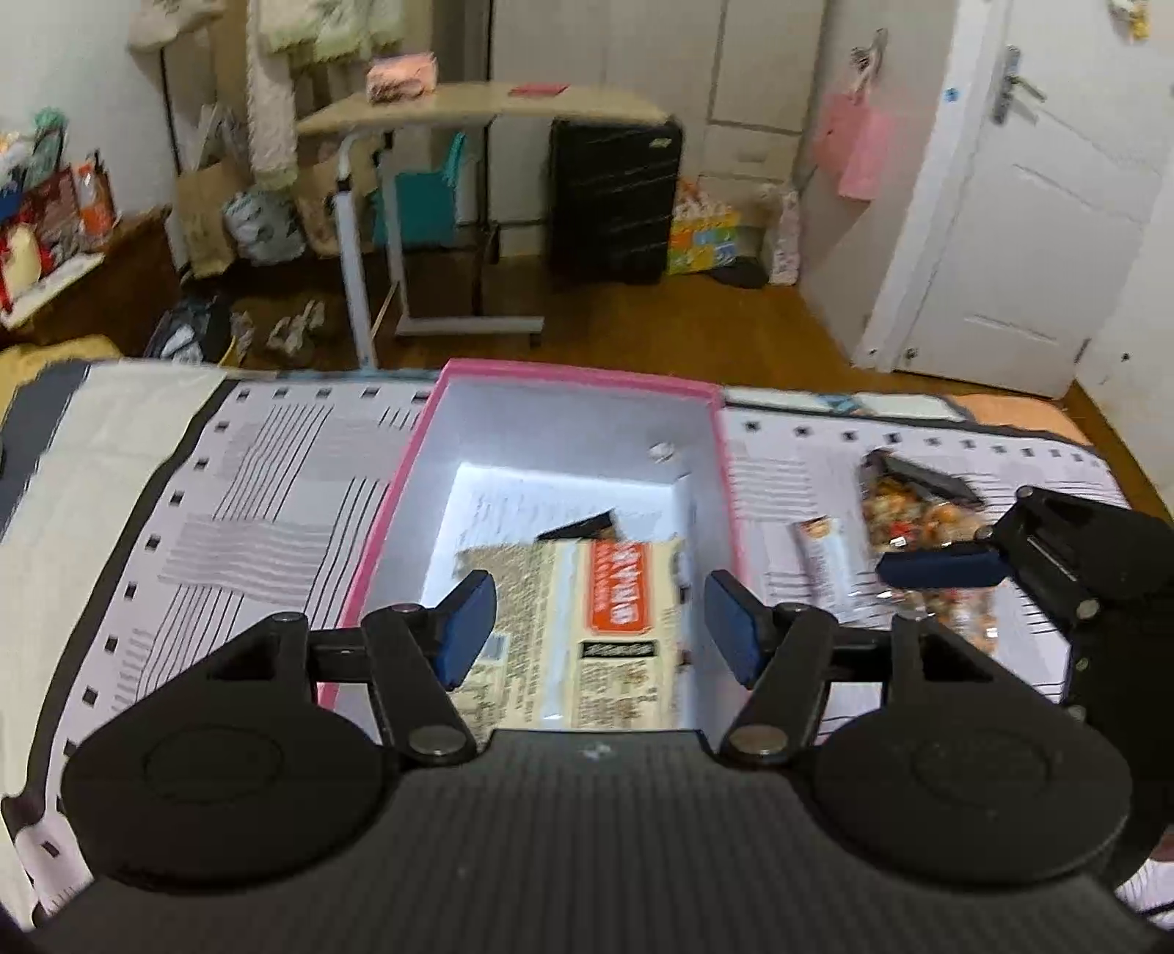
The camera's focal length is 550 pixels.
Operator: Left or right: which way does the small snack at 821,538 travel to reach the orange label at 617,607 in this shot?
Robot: left
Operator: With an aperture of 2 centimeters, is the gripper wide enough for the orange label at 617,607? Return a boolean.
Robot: False
